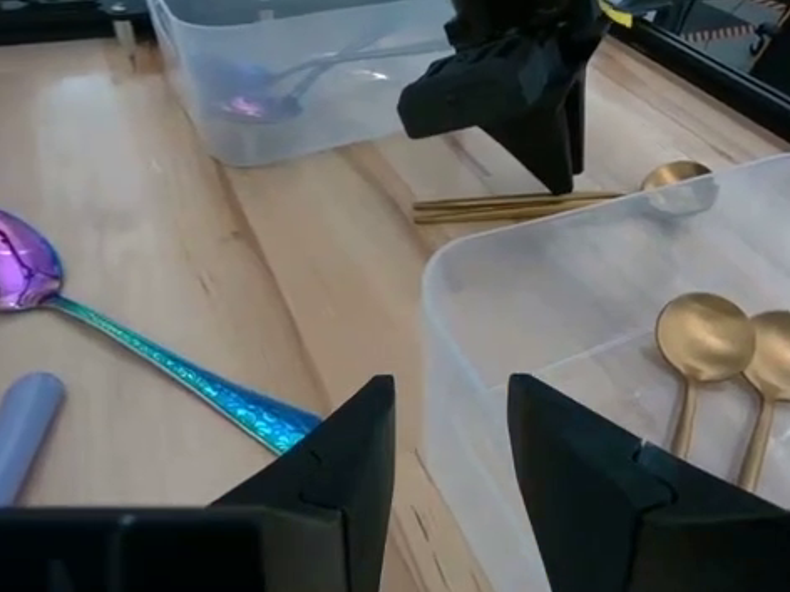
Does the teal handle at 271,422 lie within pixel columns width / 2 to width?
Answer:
No.
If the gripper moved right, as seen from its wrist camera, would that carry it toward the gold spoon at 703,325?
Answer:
Yes.
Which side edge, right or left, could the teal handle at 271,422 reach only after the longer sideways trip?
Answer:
Right.
